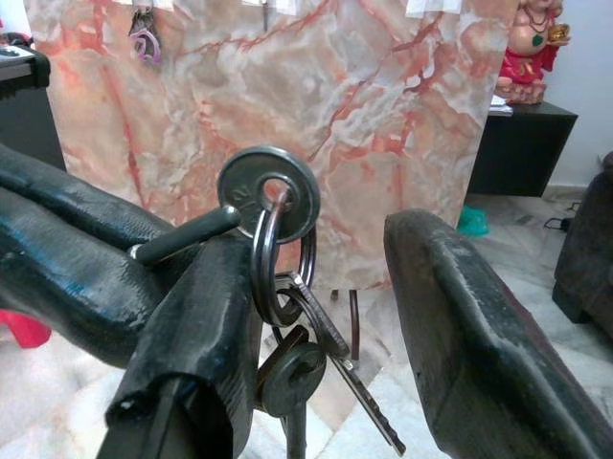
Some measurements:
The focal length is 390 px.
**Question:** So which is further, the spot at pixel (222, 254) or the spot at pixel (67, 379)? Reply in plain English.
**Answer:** The spot at pixel (67, 379), by depth.

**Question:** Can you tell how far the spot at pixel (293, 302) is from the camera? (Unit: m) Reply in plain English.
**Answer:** The camera is 0.096 meters from the spot at pixel (293, 302).

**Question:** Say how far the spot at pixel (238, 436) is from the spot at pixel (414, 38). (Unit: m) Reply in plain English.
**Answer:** Somewhere around 0.826 meters.

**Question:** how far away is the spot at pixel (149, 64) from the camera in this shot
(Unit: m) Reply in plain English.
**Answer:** The depth is 0.758 meters.

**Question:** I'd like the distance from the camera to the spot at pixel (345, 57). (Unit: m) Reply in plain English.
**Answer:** Roughly 0.769 meters.

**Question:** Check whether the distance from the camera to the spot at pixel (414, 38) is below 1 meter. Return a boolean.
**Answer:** True

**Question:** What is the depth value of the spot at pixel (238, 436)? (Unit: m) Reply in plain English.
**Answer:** That's 0.067 meters.

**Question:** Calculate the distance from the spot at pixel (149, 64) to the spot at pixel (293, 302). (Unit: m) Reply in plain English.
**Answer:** About 0.797 meters.

